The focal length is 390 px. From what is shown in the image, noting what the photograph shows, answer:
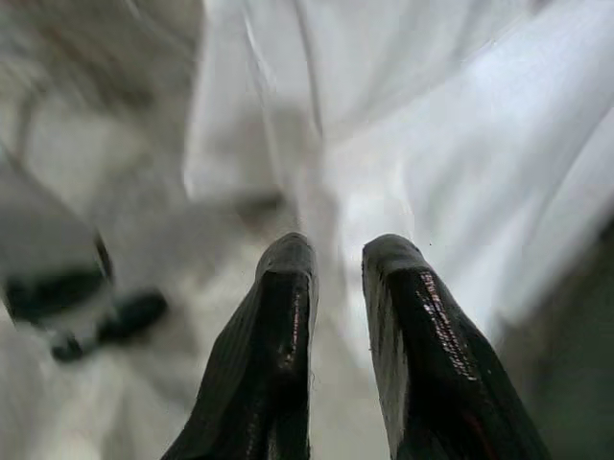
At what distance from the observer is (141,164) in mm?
836

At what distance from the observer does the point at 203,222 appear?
0.818m

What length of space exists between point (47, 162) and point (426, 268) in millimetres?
940

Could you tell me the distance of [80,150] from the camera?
2.700 ft

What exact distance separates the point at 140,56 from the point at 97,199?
392 millimetres

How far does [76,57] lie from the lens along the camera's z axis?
2.956 ft

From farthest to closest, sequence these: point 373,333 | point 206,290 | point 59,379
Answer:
point 206,290, point 59,379, point 373,333

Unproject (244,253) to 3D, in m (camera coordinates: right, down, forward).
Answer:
(-0.134, 0.047, 0.805)

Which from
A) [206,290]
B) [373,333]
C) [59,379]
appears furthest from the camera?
[206,290]

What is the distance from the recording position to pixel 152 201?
0.815 m

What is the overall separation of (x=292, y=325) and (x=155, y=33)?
1.126 m

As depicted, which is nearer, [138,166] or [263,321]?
[263,321]

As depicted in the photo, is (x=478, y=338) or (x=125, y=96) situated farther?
(x=125, y=96)

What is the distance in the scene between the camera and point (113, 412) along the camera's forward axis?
0.622 metres

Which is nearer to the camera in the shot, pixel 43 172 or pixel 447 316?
pixel 447 316

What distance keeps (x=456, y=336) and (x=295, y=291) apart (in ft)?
0.090

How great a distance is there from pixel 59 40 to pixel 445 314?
114.9 centimetres

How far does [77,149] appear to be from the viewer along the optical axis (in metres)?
0.823

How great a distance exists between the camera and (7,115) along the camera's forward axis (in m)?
0.820

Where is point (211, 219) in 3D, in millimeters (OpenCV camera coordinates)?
(-207, -24, 823)

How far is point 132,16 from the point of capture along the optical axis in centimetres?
98.6

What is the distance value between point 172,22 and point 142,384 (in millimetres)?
890

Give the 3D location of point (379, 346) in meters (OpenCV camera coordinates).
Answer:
(0.014, 0.023, 0.076)
